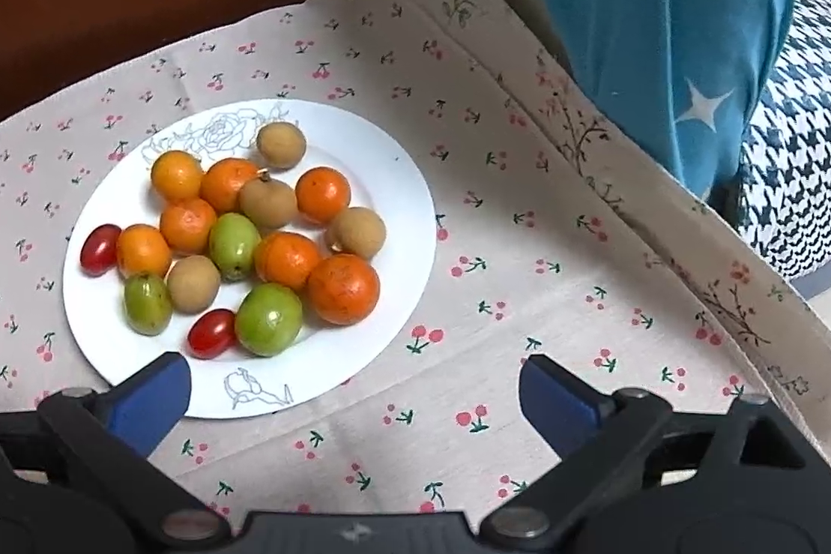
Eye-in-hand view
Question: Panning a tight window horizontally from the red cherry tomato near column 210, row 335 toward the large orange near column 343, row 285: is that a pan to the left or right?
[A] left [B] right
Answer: [B] right

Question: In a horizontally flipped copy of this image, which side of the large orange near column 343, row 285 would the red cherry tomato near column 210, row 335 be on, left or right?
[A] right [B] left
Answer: [A] right

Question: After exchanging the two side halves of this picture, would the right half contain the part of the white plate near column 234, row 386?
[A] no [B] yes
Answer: [B] yes

